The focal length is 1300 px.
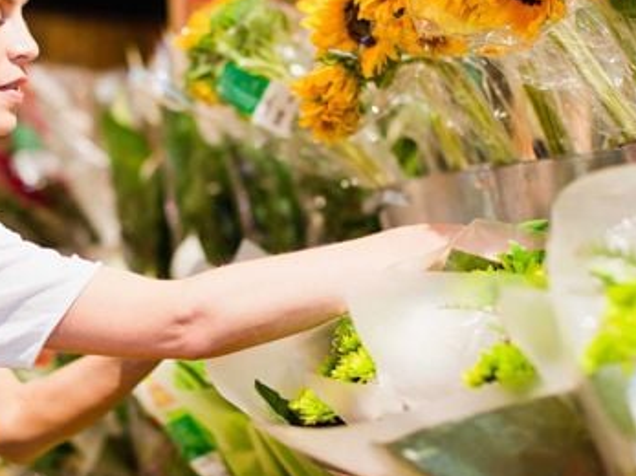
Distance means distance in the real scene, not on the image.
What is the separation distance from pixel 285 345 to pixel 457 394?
1.10ft

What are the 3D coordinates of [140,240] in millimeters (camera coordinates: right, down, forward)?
(-308, 5, 2241)

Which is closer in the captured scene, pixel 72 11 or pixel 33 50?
pixel 33 50

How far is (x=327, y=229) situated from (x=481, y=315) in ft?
3.21

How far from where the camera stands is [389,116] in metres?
1.64

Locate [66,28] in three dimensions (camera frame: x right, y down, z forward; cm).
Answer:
(-152, -128, 782)

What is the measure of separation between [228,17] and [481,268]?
30.2 inches

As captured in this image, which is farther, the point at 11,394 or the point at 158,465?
the point at 158,465

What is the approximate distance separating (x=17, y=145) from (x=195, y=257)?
3.94ft

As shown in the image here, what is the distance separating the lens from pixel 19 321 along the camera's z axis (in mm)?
1099

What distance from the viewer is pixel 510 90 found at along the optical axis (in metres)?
1.38

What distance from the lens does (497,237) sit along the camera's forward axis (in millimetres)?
1070

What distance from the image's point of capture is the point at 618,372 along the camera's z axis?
774 millimetres

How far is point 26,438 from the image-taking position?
154 cm

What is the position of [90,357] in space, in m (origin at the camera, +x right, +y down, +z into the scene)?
(-0.26, 0.14, 1.50)

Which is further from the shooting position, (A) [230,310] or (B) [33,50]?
(B) [33,50]

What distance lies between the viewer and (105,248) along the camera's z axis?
262cm

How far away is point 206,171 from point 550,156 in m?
0.81

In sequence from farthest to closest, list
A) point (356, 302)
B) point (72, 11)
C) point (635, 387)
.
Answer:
point (72, 11), point (356, 302), point (635, 387)

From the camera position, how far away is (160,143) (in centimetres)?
218

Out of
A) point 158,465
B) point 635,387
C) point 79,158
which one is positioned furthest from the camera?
point 79,158

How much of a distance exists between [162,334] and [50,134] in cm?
173

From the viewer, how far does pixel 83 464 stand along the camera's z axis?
2.20 metres
